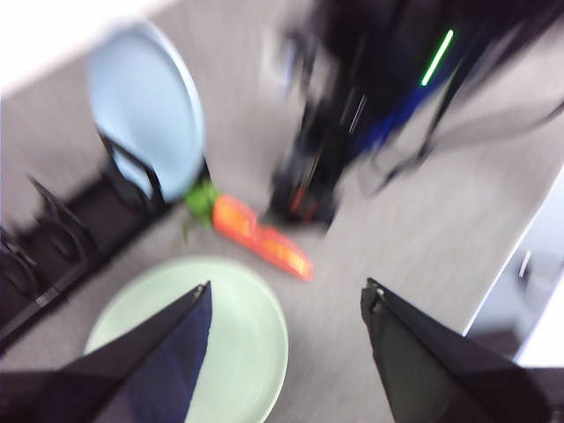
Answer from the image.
Tell me the width of the carrot at 260,238 in the real world. [centimeters] Tell me briefly.
Answer: About 3.9 cm.
how long is the carrot at 260,238 actually, not in the image
[centimeters] Tell me briefly.
Answer: Probably 14.4 cm.
depth of the plate at 239,335
[centimeters] Tell me briefly.
Answer: Estimated at 42.5 cm.
What's the as-the-crow-flies distance from the plate at 239,335 to the carrot at 260,238, in centimeters? Tell me briefly.
Answer: It's about 11.3 cm.
